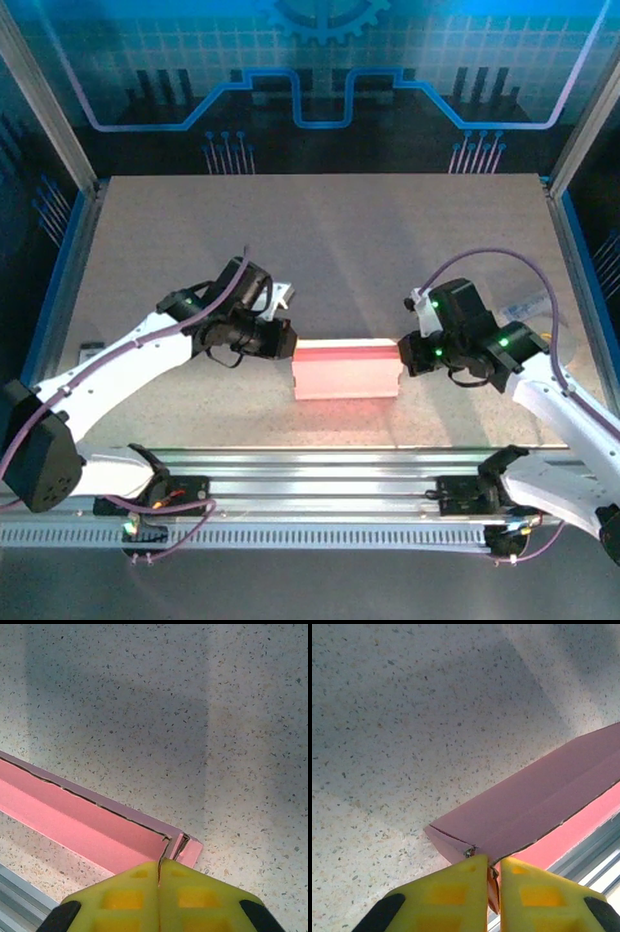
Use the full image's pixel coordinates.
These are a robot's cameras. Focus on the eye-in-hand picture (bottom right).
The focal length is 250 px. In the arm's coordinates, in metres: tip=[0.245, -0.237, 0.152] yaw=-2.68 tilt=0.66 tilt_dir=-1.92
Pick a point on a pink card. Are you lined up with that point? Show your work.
Pink card: at (561, 798)
Going straight down, the gripper lands at: (464, 848)
Gap right in the picture ≈ 0.043 m
Gap up in the picture ≈ 0.023 m
Picture right, in the arm's axes = (cos(yaw), sin(yaw)) = (cos(-2.68), sin(-2.68)) = (-0.895, -0.445)
Picture up, in the arm's axes = (-sin(yaw), cos(yaw)) = (0.445, -0.895)
Move = gap right × picture right + gap up × picture up = 0.043 × (-0.895, -0.445) + 0.023 × (0.445, -0.895) = (-0.028, -0.040) m
New position = tip + move = (0.245, -0.237) + (-0.028, -0.040) = (0.217, -0.277) m
Length of the move = √((-0.028)² + (-0.040)²) = 0.049 m
Lined up (within 0.02 m)? 0.049 ≥ 0.02, so no
